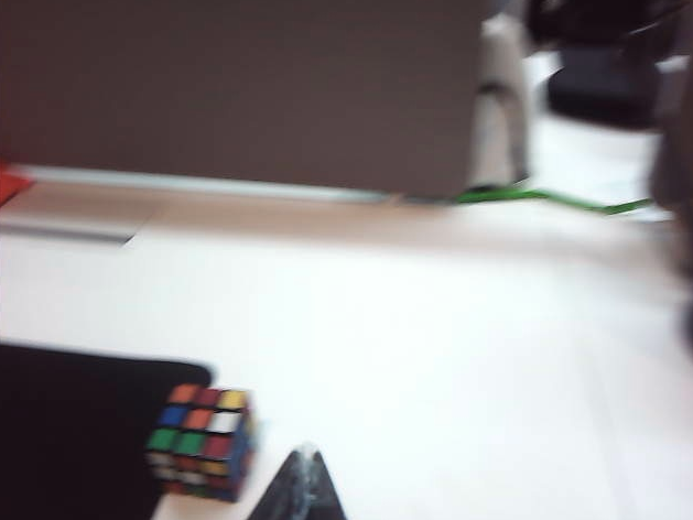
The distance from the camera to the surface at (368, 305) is 0.534 metres.
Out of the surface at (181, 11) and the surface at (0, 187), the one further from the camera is the surface at (0, 187).
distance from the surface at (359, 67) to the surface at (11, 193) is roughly 0.526 metres
